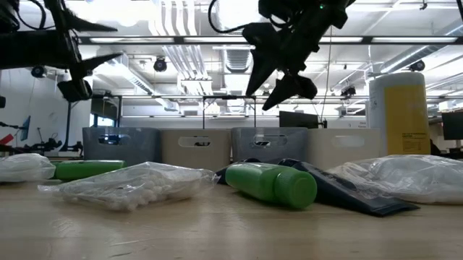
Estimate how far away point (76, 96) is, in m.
0.41
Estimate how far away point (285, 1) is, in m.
0.41
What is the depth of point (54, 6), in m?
0.37
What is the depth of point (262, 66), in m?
0.40
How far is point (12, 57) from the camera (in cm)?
37.8
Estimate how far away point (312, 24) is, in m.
0.40
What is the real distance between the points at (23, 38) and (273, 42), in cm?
39.4
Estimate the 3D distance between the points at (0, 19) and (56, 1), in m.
0.10
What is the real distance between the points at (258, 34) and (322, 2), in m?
0.14
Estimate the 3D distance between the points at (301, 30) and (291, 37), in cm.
1.9
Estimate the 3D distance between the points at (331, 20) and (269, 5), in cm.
11.3
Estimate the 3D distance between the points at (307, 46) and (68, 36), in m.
0.41
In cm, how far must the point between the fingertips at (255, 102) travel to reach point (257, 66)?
6.2
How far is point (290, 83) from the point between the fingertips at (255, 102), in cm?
7.5
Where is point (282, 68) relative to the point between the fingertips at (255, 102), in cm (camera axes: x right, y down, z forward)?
4.8, -6.1, -0.2
